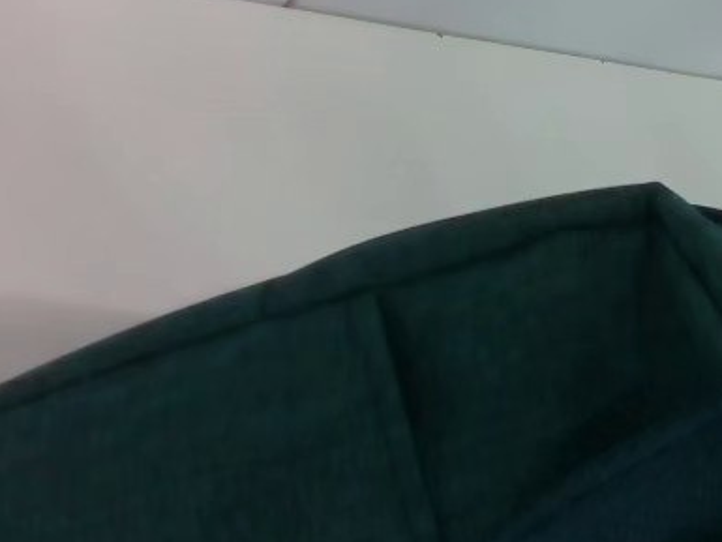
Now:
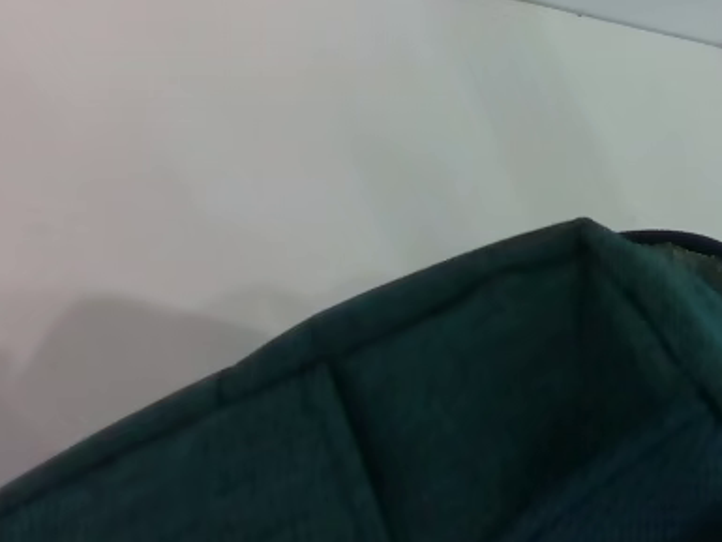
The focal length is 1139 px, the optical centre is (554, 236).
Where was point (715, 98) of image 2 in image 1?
out of view
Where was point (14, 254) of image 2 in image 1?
[79, 317]
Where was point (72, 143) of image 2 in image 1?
[130, 211]
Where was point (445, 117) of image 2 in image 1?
[475, 167]
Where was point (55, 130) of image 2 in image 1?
[114, 200]
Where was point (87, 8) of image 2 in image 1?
[141, 83]
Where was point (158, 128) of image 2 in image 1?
[208, 193]
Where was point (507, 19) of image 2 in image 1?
[533, 69]
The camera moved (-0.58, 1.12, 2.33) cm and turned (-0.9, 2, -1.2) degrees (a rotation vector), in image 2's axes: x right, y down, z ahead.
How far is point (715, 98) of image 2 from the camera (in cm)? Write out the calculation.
Match in image 1: out of view, so can't triangulate
Estimated depth ≈ 71.1 cm
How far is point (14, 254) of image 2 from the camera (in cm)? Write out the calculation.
Match in image 1: (79, 317)
Lens distortion: small
Corrected for the turn = (79, 317) rotated by (0.9, -2, 1.2) degrees = (31, 290)
Disparity in y = 290 - 254 = 36 px
Pixels from centre = 290 - 236 = 54 px
Depth = (focal length · move down - pixels from centre · move ahead) / disparity = (1139 · 1.12 - 54 · 2.33) / 36 = (1275.68 - 125.82) / 36 = 1149.86 / 36 = 31.9 cm
